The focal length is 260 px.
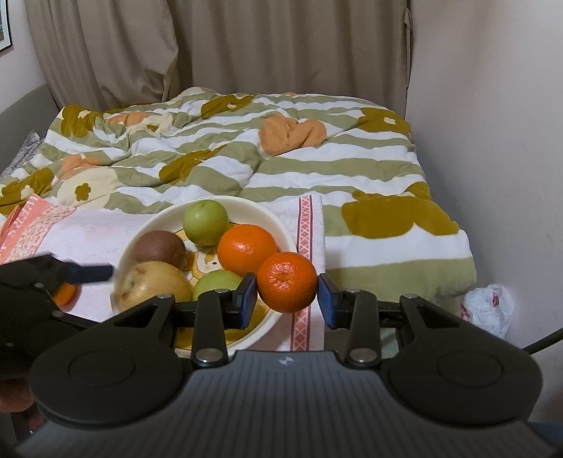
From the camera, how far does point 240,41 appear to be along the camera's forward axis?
3.547 ft

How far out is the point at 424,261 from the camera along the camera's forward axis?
38.1 centimetres

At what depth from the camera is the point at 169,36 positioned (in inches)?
36.95

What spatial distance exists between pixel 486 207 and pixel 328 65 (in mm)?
991

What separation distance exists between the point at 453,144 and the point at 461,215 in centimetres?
23.7

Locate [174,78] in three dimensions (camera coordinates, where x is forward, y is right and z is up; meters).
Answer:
(1.133, -0.571, 0.711)

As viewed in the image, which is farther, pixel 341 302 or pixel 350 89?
pixel 350 89

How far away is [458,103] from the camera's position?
646 millimetres

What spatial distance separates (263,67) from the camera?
118.6 cm

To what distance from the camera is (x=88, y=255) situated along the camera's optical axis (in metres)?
0.298

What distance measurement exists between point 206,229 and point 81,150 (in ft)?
3.250

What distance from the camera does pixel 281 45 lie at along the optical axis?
3.550 ft

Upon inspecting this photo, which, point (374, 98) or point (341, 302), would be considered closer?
point (341, 302)

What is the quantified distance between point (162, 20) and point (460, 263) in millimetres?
1420

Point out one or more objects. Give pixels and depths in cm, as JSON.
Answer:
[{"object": "yellow apple", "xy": [151, 287], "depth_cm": 18.8}, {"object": "pink cloth", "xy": [88, 240], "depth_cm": 31.8}, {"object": "kiwi", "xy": [159, 248], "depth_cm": 24.9}, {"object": "bowl", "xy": [282, 226], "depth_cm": 27.6}, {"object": "mandarin", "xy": [287, 282], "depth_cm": 12.9}]

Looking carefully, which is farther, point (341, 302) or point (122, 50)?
point (122, 50)

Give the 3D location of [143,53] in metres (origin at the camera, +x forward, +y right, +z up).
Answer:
(0.983, -0.706, 0.816)

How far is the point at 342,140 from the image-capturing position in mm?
793
